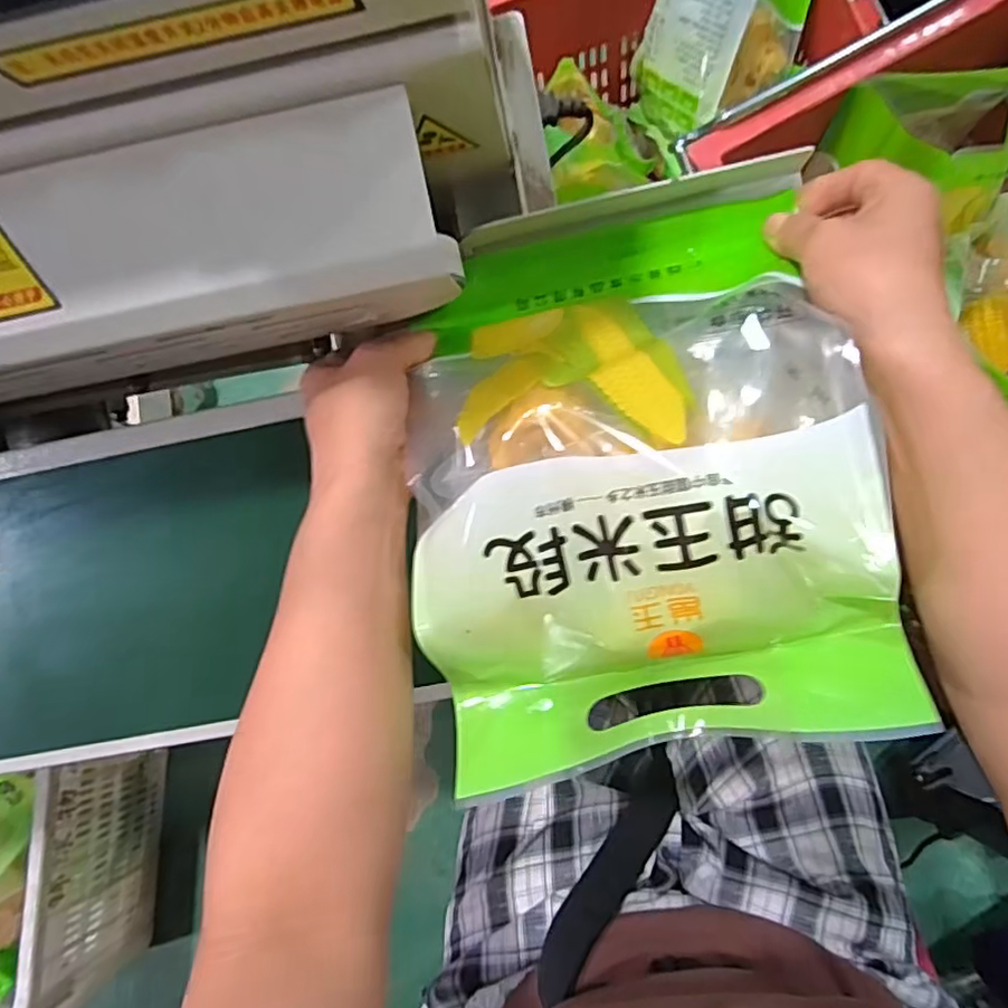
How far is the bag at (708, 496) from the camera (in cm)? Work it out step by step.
Opposite edges: (588, 233), (693, 736)
True span ~ 24.6 cm
Apparent span = sqrt((693 - 588)**2 + (736 - 233)**2) = 514 px
Focal length ~ 680 px
Distance from the camera = focal length * true span / apparent span = 680 * 24.6 / 514 = 32.5 cm
